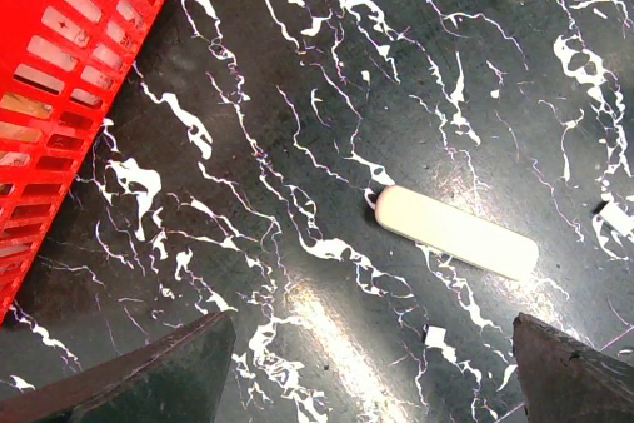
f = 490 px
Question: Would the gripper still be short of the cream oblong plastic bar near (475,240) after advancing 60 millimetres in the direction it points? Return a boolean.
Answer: true

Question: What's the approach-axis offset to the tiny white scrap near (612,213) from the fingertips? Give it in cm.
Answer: about 16.9 centimetres

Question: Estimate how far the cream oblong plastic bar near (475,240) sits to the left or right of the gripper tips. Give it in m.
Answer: right 0.062 metres

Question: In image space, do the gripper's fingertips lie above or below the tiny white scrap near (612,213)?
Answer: below

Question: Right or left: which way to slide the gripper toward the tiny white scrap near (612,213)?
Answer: right

